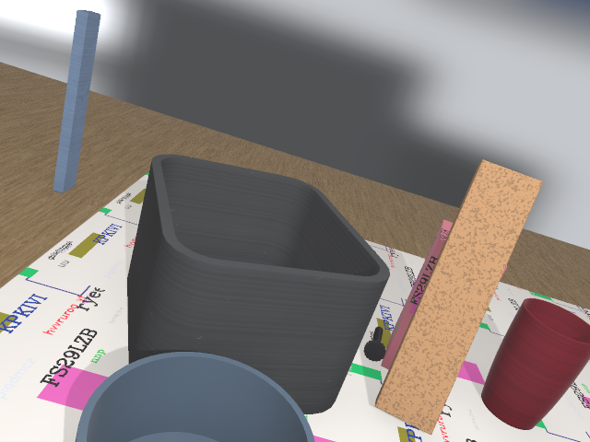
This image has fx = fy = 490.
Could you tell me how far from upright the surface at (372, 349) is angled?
about 0 deg
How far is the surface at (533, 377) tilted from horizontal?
about 87 deg
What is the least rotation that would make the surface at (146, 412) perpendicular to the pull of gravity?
about 89 deg
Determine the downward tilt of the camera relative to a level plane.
about 21 deg
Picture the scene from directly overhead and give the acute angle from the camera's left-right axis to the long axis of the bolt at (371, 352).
about 74 deg
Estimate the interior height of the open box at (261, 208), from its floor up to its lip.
about 10.7 centimetres
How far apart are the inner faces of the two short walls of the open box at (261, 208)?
about 17.6 centimetres
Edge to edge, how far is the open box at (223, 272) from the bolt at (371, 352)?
about 4.3 centimetres
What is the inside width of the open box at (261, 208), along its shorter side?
about 14.4 centimetres
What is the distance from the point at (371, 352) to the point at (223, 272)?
about 21.2 centimetres
